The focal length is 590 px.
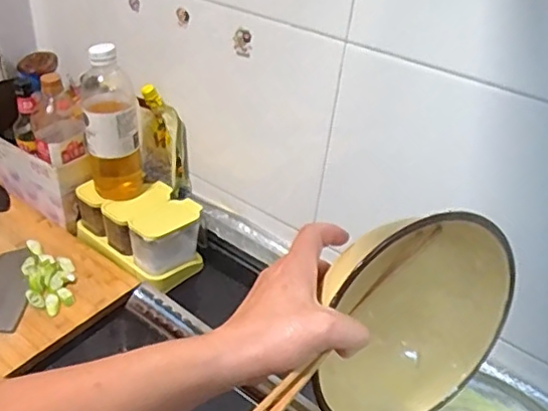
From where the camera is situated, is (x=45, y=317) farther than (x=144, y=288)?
Yes

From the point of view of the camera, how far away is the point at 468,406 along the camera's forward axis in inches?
21.17

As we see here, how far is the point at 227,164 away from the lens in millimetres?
1005

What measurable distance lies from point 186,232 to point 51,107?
28.0 cm

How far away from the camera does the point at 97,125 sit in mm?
815

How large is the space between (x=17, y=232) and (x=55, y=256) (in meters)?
0.102

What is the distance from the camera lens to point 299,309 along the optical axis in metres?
0.379

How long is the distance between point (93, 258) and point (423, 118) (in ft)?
1.696

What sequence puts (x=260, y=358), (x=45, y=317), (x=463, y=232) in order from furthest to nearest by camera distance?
(x=45, y=317)
(x=463, y=232)
(x=260, y=358)

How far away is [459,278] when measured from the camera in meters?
0.490

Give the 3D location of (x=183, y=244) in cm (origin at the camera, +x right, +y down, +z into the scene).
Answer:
(-13.8, 6.0, 87.4)

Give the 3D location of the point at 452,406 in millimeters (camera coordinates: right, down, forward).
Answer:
(155, 179, 538)

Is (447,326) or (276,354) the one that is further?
(447,326)

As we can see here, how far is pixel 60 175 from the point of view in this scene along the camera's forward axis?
34.62 inches

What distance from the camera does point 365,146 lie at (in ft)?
2.478

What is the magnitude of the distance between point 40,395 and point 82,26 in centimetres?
83.2

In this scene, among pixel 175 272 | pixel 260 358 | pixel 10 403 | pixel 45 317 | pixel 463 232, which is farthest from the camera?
pixel 175 272

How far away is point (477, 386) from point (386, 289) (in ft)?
0.483

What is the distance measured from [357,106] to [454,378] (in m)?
0.353

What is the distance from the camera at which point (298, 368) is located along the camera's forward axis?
1.212 ft

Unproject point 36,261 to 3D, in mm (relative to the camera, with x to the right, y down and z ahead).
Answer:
(-361, 86, 846)

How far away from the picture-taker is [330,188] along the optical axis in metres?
0.788
